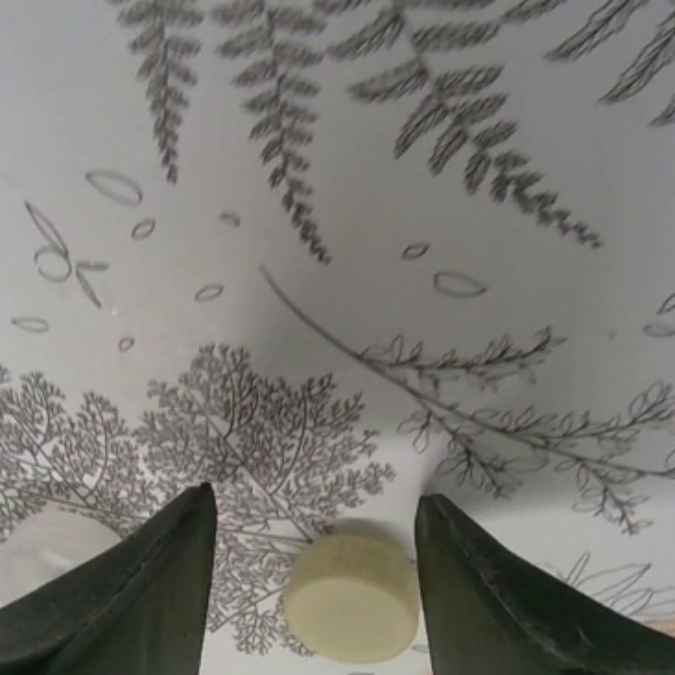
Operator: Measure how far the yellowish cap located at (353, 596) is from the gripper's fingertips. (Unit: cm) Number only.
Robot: 2
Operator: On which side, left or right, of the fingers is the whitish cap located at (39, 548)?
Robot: left
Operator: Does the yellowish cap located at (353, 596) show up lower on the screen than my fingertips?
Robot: yes
